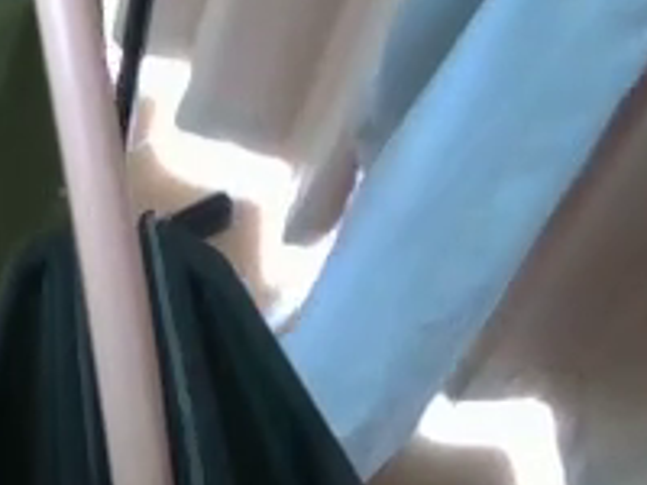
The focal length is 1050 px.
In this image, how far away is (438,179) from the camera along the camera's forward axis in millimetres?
409

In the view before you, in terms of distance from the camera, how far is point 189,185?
129.4 centimetres

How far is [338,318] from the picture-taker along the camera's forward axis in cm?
48.7

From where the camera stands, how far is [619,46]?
0.362m

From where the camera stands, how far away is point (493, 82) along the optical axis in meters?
0.375

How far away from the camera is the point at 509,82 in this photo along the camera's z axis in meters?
0.373

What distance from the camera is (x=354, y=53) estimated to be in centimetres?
114.0

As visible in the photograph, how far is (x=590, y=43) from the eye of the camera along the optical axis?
0.358 m

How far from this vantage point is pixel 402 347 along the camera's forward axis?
1.575ft
